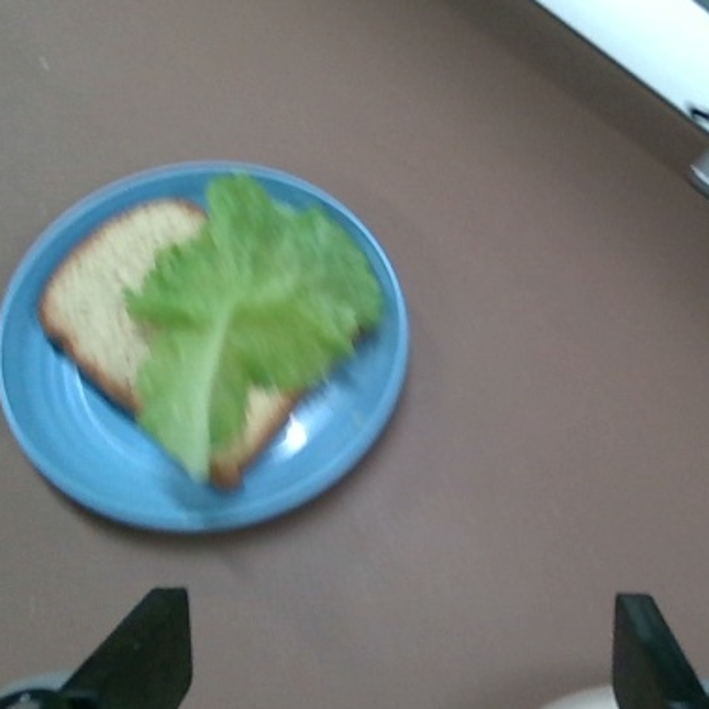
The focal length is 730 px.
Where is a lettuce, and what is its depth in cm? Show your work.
Location: (266, 300)
Edge pixels: (164, 250), (302, 388)
Size in the image = √((302 - 164)² + (388 - 250)²) = 195 px
Actual size ≈ 10.1 cm
Depth = focal length × actual size / size in the image = 730 × 10.1 / 195 = 37.8 cm
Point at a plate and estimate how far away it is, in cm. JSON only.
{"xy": [79, 440], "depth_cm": 33.7}
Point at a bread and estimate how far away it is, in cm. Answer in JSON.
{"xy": [86, 322], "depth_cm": 35.1}
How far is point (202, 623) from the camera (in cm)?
32.8
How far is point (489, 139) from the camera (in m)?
0.470
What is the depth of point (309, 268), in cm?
36.9
